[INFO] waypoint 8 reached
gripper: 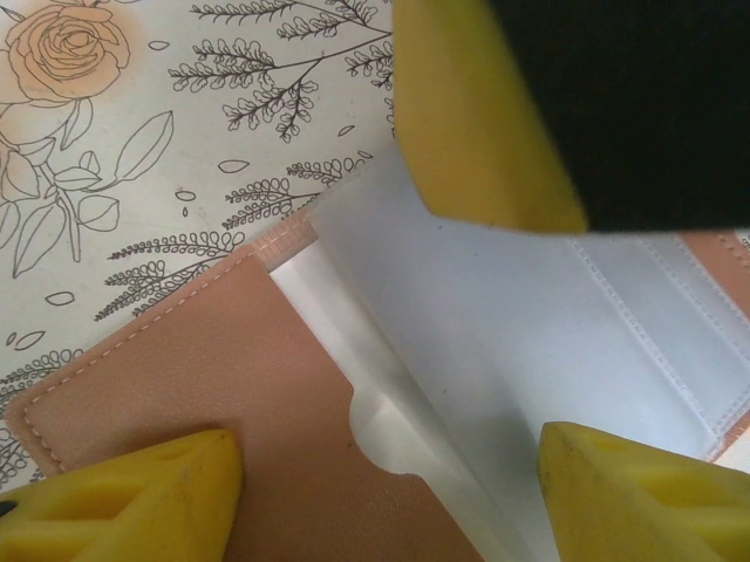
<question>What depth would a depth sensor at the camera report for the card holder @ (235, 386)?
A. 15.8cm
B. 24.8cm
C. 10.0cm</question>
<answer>C.</answer>
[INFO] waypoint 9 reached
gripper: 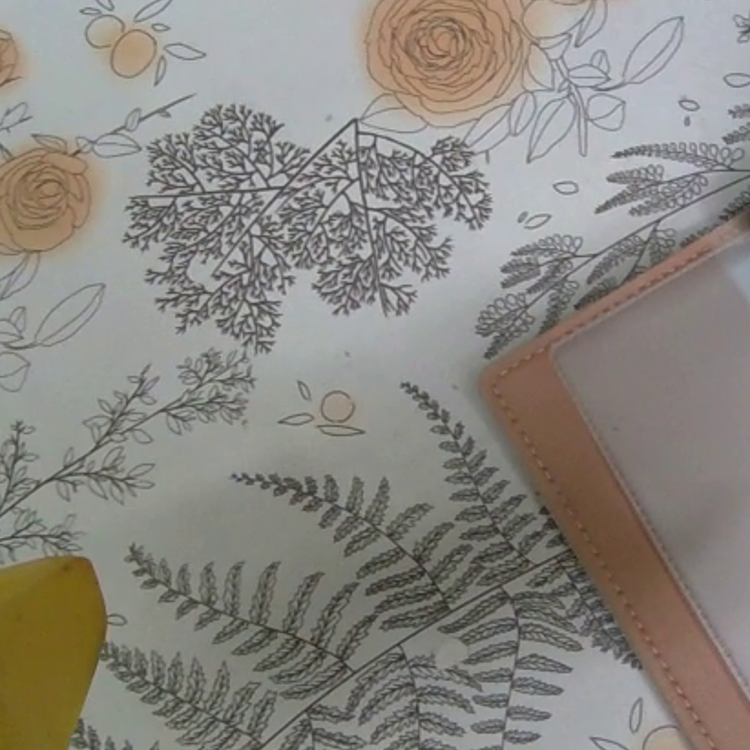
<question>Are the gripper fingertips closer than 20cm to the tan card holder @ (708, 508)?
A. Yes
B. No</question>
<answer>A.</answer>
